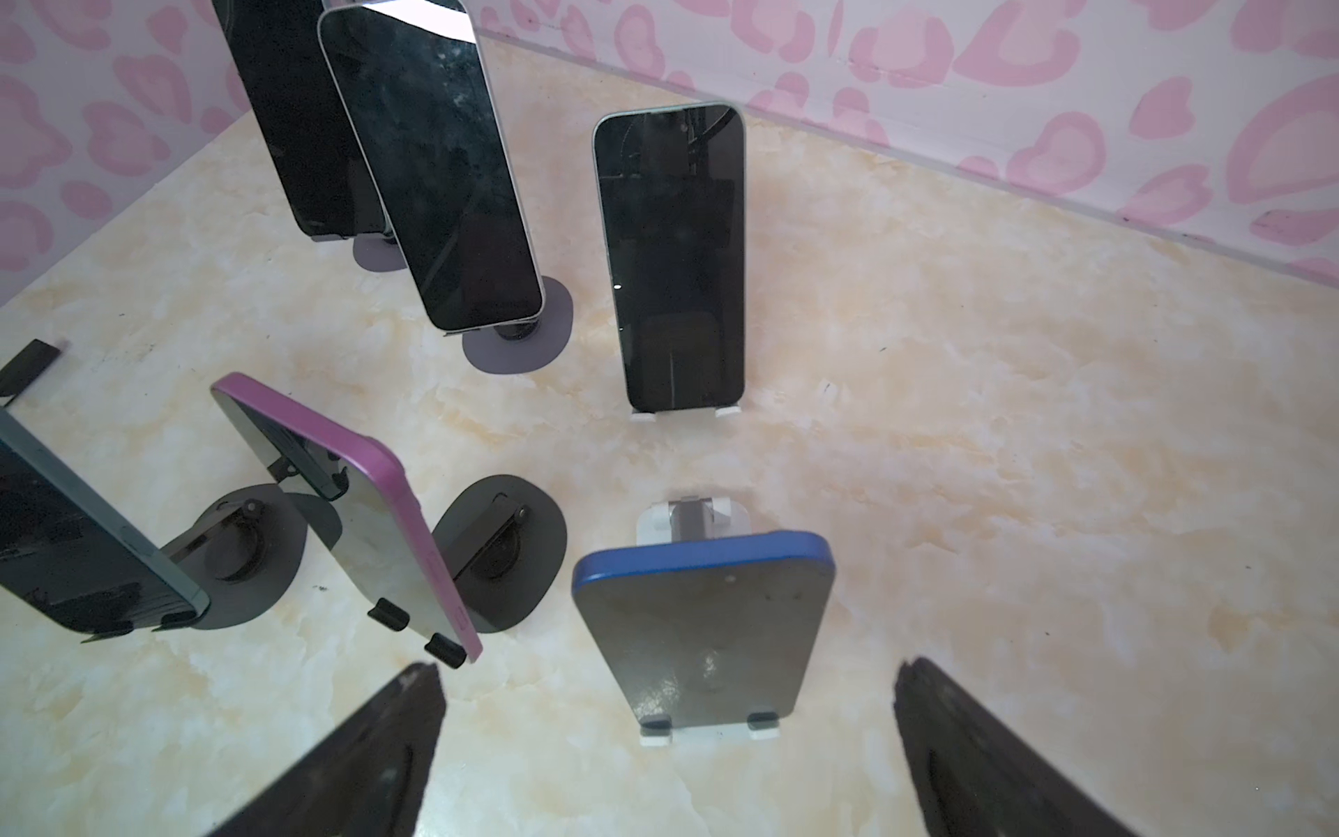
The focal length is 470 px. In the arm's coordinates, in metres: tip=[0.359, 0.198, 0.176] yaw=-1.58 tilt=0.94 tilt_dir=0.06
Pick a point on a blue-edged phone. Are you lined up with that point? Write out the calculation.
Blue-edged phone: at (704, 614)
Spot straight below the gripper: (687, 684)
Error right in the picture ≈ 0.007 m
Error up in the picture ≈ 0.017 m
Picture right, in the arm's axes = (cos(yaw), sin(yaw)) = (cos(-1.58), sin(-1.58)) = (-0.009, -1.000)
Picture up, in the arm's axes = (-sin(yaw), cos(yaw)) = (1.000, -0.009)
Move = error right × picture right + error up × picture up = 0.007 × (-0.009, -1.000) + 0.017 × (1.000, -0.009) = (0.017, -0.007) m
New position = tip + move = (0.359, 0.198) + (0.017, -0.007) = (0.376, 0.191) m
Length of the move = √(0.017² + (-0.007)²) = 0.018 m
Lined up (within 0.02 m)? 0.018 < 0.02, so yes
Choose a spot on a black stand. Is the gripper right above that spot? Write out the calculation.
Black stand: at (239, 553)
Spot straight below the gripper: (687, 684)
Error right in the picture ≈ -0.278 m
Error up in the picture ≈ 0.061 m
Picture right, in the arm's axes = (cos(yaw), sin(yaw)) = (cos(-1.58), sin(-1.58)) = (-0.009, -1.000)
Picture up, in the arm's axes = (-sin(yaw), cos(yaw)) = (1.000, -0.009)
Move = error right × picture right + error up × picture up = -0.278 × (-0.009, -1.000) + 0.061 × (1.000, -0.009) = (0.064, 0.277) m
New position = tip + move = (0.359, 0.198) + (0.064, 0.277) = (0.423, 0.475) m
Length of the move = √(0.064² + 0.277²) = 0.284 m
Lined up (within 0.02 m)? 0.284 ≥ 0.02, so no
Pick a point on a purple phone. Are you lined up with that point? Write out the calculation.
Purple phone: at (360, 503)
Spot straight below the gripper: (687, 684)
Error right in the picture ≈ -0.099 m
Error up in the picture ≈ 0.046 m
Picture right, in the arm's axes = (cos(yaw), sin(yaw)) = (cos(-1.58), sin(-1.58)) = (-0.009, -1.000)
Picture up, in the arm's axes = (-sin(yaw), cos(yaw)) = (1.000, -0.009)
Move = error right × picture right + error up × picture up = -0.099 × (-0.009, -1.000) + 0.046 × (1.000, -0.009) = (0.047, 0.099) m
New position = tip + move = (0.359, 0.198) + (0.047, 0.099) = (0.406, 0.297) m
Length of the move = √(0.047² + 0.099²) = 0.110 m
Lined up (within 0.02 m)? 0.110 ≥ 0.02, so no
